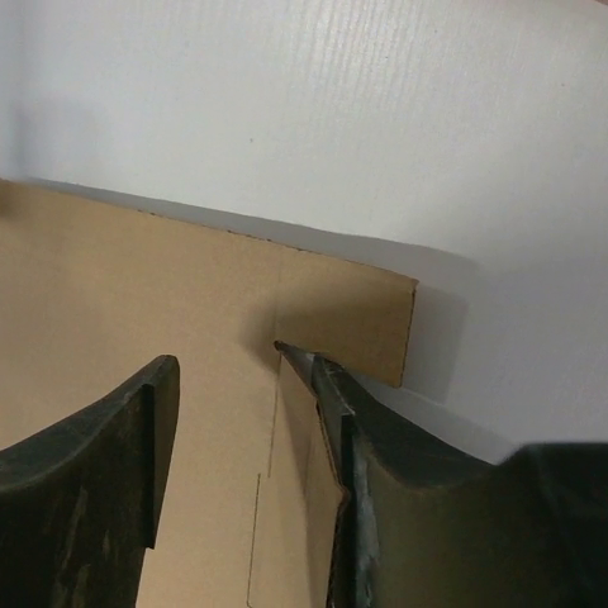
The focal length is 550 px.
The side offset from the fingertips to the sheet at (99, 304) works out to 0.06 meters to the left.
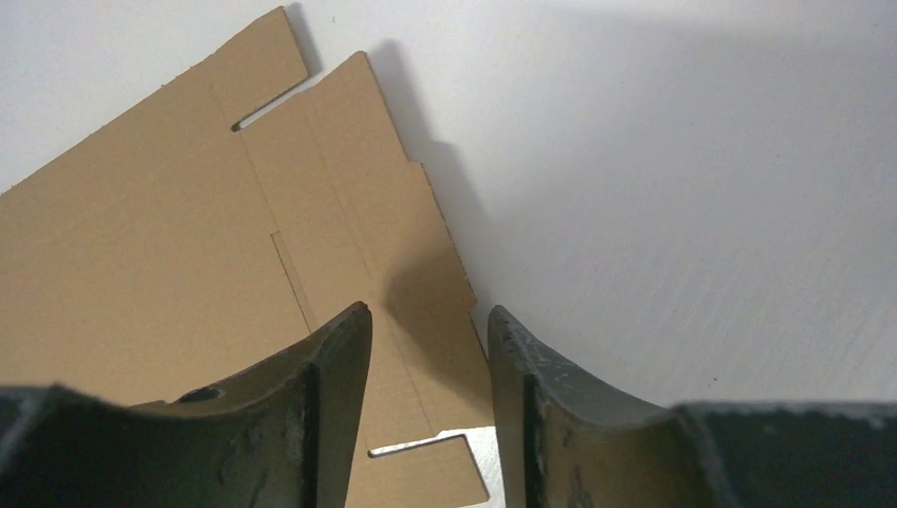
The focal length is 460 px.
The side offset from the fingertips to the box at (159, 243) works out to 0.12 meters to the left.
